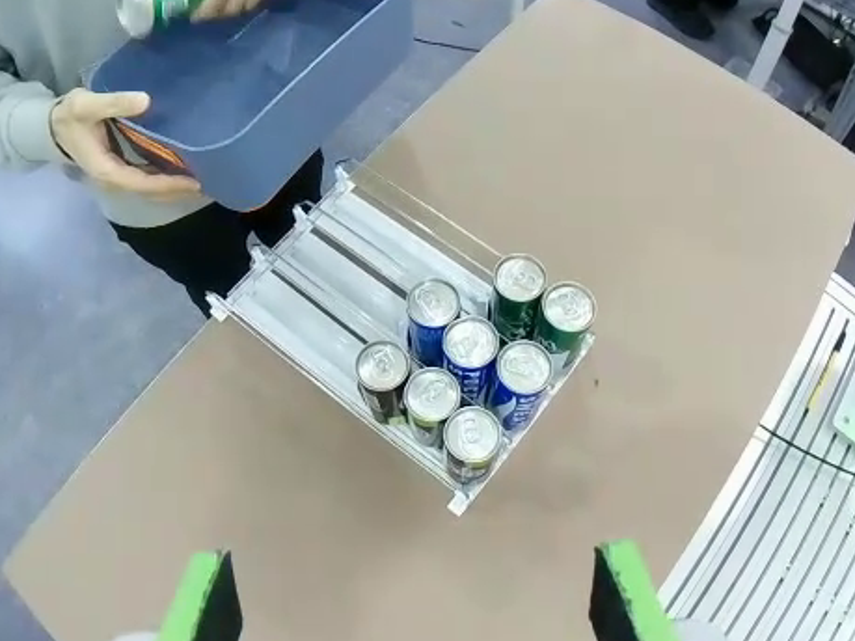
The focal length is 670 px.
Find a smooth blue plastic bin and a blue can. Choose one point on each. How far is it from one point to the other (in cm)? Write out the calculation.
Smooth blue plastic bin: pixel (250, 92), depth ~ 63.9 cm
Blue can: pixel (522, 364), depth ~ 59.7 cm
Gap across the image ~ 38.3 cm
Depth gap = 63.9 - 59.7 = 4.2 cm
Distance = sqrt(gap across the image**2 + depth gap**2) = sqrt(38.3**2 + 4.2**2) = 38.5 cm
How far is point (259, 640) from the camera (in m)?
0.646
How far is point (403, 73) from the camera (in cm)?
212.6
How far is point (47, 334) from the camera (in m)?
1.775
